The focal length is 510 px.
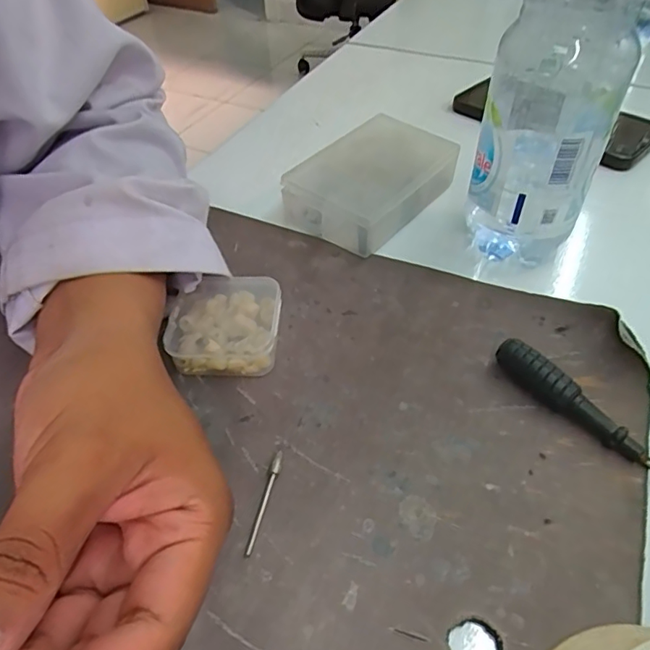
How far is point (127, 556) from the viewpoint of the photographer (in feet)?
0.529

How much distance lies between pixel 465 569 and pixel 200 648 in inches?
4.02

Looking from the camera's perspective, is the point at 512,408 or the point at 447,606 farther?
the point at 512,408

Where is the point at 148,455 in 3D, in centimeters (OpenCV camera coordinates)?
(-5.6, 4.1, 16.3)

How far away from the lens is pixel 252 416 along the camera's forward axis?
250 mm

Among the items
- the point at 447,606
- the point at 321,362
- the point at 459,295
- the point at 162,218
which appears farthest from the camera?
the point at 459,295

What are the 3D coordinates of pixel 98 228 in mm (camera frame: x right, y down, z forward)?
(-100, -43, 227)

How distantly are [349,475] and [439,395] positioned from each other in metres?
0.063

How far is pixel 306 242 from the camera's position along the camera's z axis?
0.345 meters

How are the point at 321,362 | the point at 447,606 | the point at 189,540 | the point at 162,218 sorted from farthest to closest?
the point at 321,362 → the point at 162,218 → the point at 447,606 → the point at 189,540

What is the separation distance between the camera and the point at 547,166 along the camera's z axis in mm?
273

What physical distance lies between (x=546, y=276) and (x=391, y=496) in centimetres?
18.4

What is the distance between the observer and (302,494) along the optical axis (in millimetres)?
221

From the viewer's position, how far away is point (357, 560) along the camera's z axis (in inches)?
7.98

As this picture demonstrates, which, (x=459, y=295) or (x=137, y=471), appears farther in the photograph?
(x=459, y=295)

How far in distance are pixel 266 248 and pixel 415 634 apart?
23.6 centimetres

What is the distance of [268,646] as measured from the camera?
0.599 feet

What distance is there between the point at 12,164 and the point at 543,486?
29.9 centimetres

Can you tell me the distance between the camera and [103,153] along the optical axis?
0.278 m

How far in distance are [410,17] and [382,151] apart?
782mm

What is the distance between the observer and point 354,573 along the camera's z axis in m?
0.200

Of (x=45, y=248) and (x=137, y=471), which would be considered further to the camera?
(x=45, y=248)

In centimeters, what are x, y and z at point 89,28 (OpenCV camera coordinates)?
(-12.5, -15.7, 27.3)
